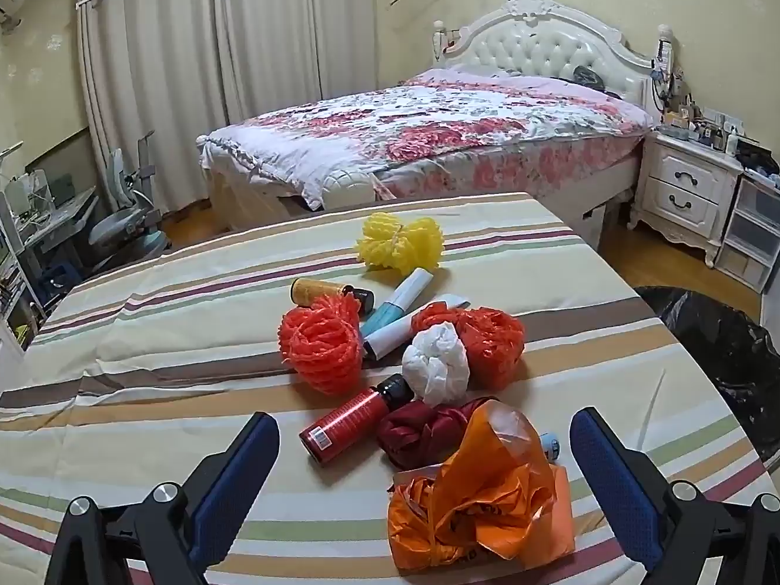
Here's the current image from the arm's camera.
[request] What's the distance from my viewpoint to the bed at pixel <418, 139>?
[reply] approx. 724 mm
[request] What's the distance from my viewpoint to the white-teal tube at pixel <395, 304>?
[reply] approx. 275 mm
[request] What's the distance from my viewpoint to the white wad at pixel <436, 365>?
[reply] approx. 191 mm
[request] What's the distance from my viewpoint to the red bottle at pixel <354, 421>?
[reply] approx. 187 mm
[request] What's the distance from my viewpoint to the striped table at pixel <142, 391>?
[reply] approx. 227 mm
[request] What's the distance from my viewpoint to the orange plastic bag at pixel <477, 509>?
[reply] approx. 128 mm
